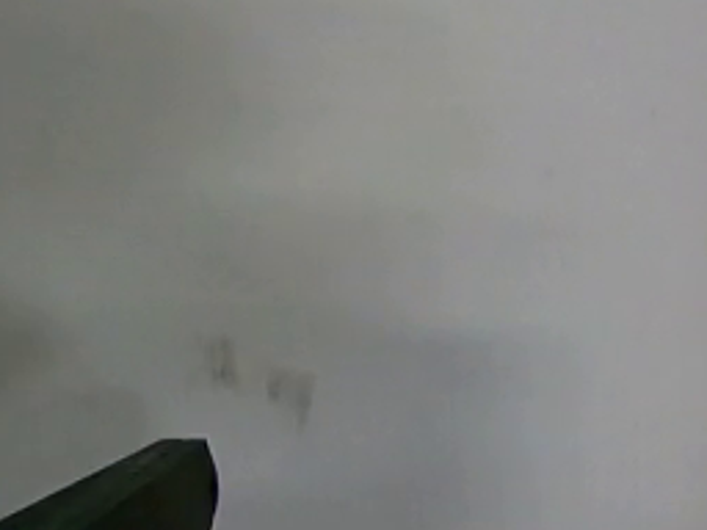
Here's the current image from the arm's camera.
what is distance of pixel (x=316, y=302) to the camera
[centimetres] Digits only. 19.9
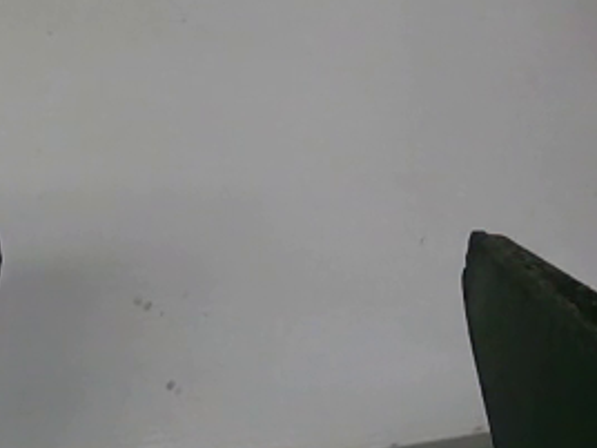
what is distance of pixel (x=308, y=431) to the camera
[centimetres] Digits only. 44.6
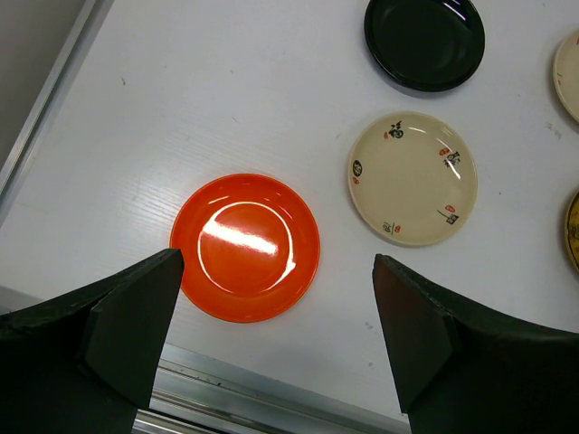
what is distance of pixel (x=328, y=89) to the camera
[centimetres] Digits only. 40.8
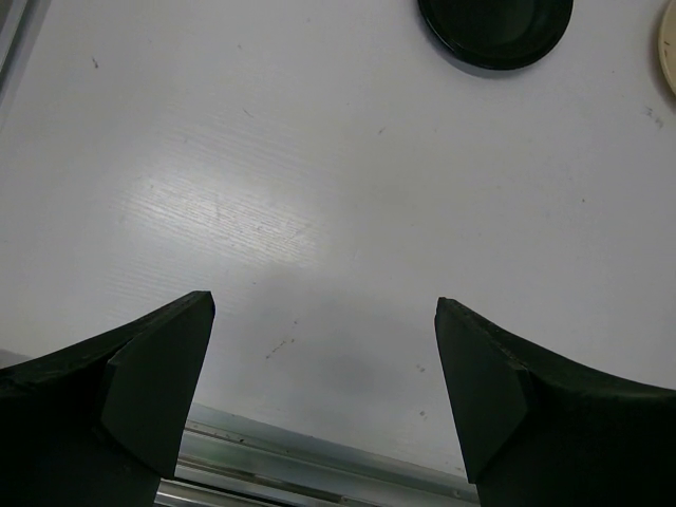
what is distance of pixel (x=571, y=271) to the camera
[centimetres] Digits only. 38.7
